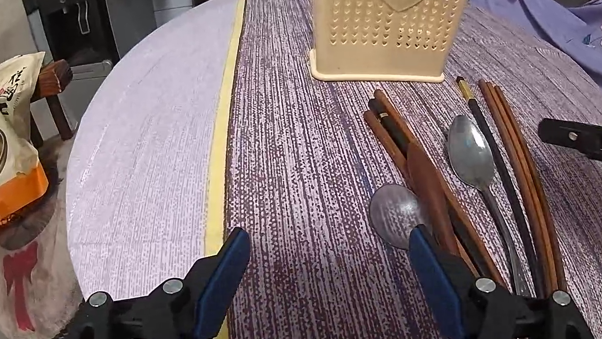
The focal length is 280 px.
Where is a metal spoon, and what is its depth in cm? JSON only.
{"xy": [396, 212], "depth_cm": 14.4}
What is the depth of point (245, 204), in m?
0.157
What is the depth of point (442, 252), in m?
0.090
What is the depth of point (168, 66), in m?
0.260
